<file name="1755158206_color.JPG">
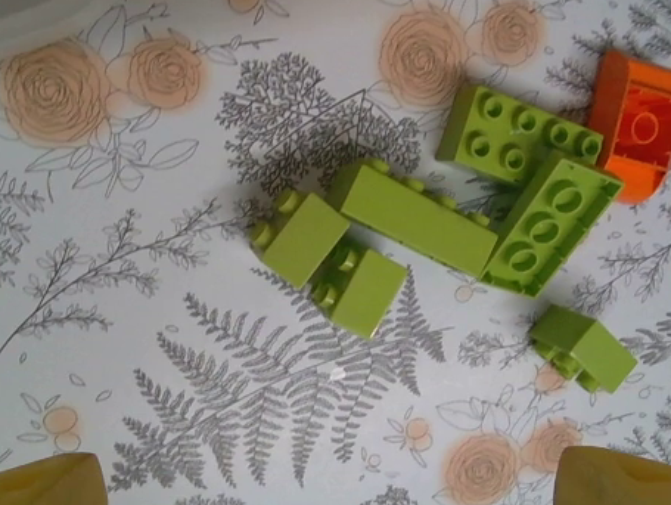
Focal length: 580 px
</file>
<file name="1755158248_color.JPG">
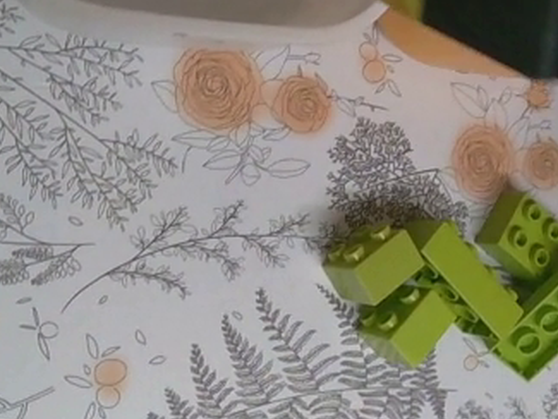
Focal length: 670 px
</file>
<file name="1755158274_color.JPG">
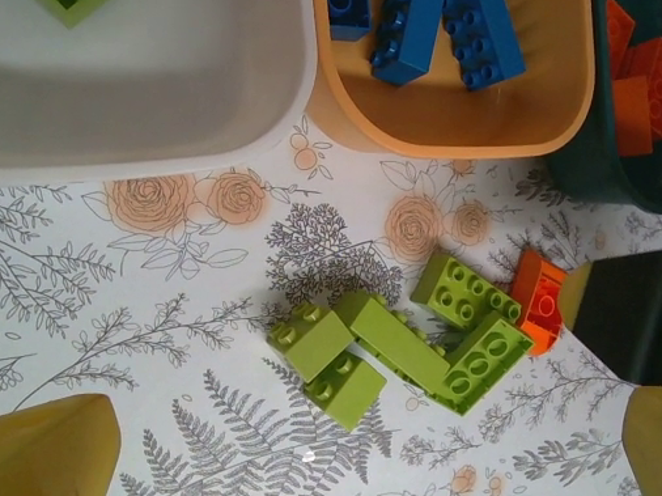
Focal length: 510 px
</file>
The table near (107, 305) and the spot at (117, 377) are 34 mm apart.
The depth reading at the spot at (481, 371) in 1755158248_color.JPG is 344 mm.
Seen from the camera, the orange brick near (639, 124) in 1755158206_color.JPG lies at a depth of 253 mm.
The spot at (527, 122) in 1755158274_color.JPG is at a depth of 285 mm.
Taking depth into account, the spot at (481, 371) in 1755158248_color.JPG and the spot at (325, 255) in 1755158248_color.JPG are 109 mm apart.
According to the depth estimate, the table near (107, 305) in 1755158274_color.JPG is 240 mm from the camera.
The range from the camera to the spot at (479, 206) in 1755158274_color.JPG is 320 mm.
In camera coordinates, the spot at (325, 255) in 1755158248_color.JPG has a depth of 313 mm.
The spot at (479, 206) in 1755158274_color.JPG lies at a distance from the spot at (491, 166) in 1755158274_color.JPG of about 28 mm.
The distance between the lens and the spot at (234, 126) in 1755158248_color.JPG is 298 mm.
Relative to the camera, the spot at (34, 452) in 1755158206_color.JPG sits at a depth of 227 mm.
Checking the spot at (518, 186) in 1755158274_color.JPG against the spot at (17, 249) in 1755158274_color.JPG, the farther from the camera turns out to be the spot at (518, 186) in 1755158274_color.JPG.
